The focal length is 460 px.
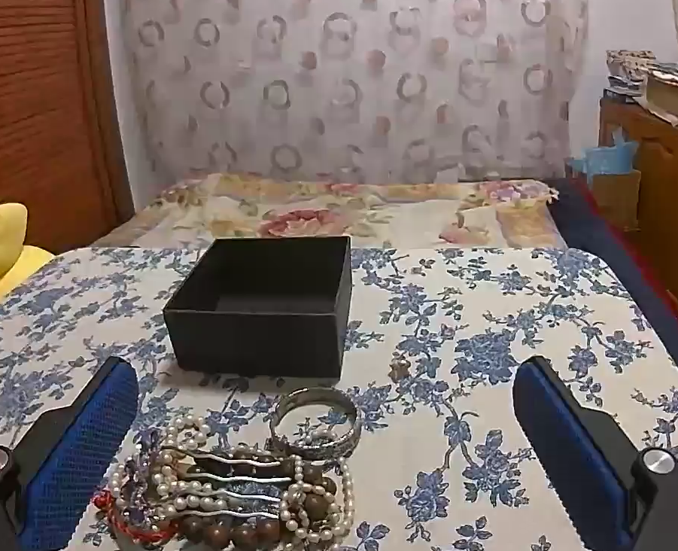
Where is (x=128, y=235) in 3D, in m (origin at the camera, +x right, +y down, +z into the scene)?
(-0.589, -0.103, 1.203)

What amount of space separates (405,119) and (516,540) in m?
2.116

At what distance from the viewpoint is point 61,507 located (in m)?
0.068

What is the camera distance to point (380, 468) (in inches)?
10.26

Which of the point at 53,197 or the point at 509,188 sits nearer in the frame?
the point at 53,197

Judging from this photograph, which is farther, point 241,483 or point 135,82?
point 135,82

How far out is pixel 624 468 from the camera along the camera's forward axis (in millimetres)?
65

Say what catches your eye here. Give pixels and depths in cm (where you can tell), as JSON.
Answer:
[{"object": "open black box", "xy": [265, 306]}, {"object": "desk", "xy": [517, 329], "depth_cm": 36.9}]

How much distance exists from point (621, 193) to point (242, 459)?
6.220ft

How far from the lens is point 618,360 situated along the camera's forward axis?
31.4cm

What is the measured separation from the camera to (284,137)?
220.9cm

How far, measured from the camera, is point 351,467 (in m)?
0.263

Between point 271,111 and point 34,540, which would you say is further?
point 271,111

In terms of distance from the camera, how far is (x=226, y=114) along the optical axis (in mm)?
2176

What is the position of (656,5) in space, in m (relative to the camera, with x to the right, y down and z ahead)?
(1.623, -1.301, 1.624)

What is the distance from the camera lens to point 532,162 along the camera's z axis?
2.106m

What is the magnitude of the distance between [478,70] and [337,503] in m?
2.132

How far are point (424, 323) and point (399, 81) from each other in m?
1.907
